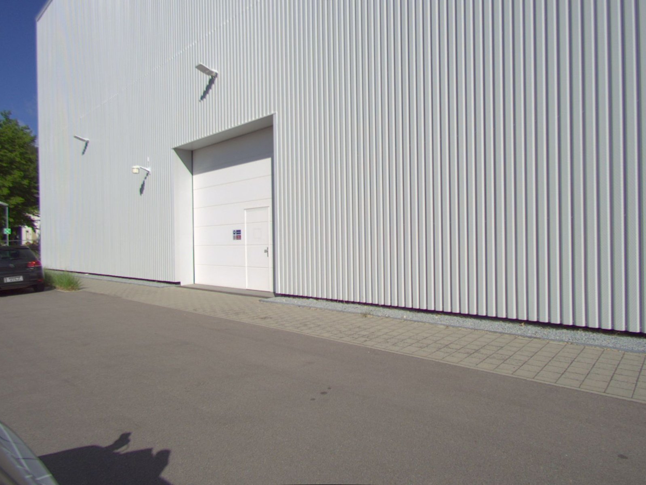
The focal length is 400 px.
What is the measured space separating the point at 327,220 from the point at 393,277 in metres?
1.94

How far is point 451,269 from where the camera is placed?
6.66 meters

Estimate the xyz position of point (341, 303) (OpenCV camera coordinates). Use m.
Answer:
(0.39, 1.23, 8.35)

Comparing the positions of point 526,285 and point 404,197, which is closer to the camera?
point 526,285

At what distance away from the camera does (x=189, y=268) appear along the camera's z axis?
44.2 feet

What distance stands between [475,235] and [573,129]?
196 cm

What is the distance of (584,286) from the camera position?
210 inches

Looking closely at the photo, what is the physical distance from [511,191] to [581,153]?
1003mm

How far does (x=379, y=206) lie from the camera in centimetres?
759

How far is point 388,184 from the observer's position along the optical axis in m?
7.48

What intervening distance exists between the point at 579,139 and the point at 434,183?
2.19 m

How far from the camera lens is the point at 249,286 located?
11.5m

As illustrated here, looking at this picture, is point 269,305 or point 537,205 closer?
point 537,205

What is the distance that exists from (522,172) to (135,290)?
36.7 ft

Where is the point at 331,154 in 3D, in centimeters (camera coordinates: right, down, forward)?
(18, -179, 840)

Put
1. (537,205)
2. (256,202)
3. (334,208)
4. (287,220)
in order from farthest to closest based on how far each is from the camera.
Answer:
(256,202)
(287,220)
(334,208)
(537,205)

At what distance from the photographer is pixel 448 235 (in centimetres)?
668

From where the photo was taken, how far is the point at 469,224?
255 inches

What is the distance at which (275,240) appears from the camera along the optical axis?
31.6ft

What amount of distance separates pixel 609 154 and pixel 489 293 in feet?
8.00

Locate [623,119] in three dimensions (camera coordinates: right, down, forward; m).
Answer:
(3.87, -1.54, 5.10)

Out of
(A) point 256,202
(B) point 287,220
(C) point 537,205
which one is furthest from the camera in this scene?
(A) point 256,202
